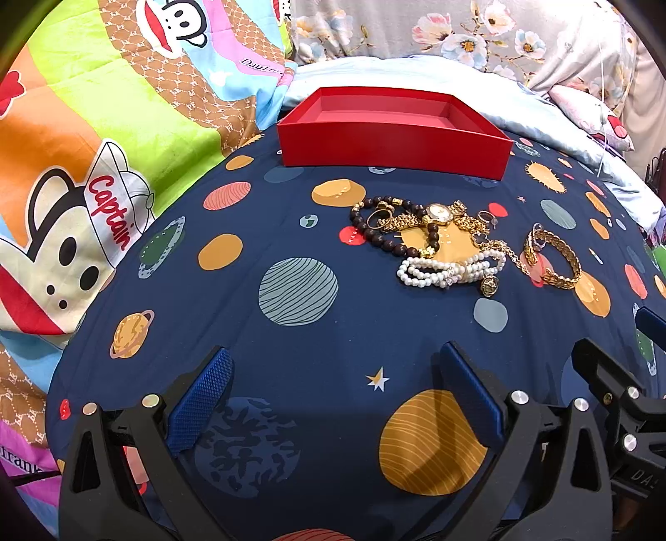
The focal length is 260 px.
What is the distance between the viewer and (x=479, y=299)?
13.5 cm

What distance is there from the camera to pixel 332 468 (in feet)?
0.28

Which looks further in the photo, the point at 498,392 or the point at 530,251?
the point at 530,251

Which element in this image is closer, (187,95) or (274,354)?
(274,354)

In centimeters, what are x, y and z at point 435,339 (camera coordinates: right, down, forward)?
(5.3, 3.6, 12.2)

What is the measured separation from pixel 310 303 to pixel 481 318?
0.325 feet

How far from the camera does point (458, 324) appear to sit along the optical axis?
12.6cm

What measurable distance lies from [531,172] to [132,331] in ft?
1.46

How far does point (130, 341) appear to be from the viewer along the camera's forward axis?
12.5 cm

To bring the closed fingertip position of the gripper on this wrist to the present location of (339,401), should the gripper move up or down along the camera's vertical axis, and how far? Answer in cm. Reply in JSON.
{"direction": "down", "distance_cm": 2.5}

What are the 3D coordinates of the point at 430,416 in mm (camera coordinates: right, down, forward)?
(44, 66, 96)

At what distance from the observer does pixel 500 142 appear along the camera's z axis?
0.19m

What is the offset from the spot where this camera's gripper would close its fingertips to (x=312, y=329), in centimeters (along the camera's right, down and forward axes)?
(-1.0, -0.4, 0.0)

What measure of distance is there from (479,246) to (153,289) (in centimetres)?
23.8

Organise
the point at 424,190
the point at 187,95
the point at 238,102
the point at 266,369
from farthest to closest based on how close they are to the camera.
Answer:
the point at 238,102 → the point at 187,95 → the point at 424,190 → the point at 266,369

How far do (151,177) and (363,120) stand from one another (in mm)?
312

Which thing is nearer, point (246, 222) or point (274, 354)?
point (274, 354)

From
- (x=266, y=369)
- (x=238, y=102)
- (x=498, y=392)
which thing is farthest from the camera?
(x=238, y=102)

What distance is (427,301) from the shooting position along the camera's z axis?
137 mm

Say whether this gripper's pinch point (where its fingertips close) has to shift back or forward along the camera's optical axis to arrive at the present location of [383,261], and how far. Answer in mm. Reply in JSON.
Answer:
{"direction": "forward", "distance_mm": 29}

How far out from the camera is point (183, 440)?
2.37 inches

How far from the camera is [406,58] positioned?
822mm

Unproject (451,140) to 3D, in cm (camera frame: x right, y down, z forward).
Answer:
(11.2, -12.3, 20.2)

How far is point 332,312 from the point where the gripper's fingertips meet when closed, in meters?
0.01

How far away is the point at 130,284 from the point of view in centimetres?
15.8

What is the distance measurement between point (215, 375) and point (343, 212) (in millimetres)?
146

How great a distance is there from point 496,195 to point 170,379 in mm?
297
